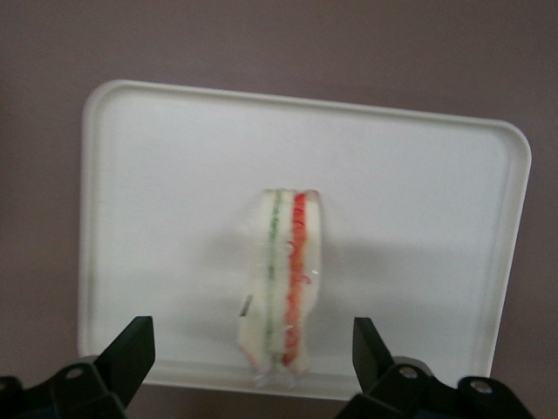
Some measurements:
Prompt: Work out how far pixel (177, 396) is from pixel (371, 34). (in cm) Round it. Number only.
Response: 37

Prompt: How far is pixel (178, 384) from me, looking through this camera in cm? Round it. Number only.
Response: 32

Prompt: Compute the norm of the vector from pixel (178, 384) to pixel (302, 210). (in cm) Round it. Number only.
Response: 20

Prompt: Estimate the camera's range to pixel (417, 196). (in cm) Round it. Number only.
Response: 30

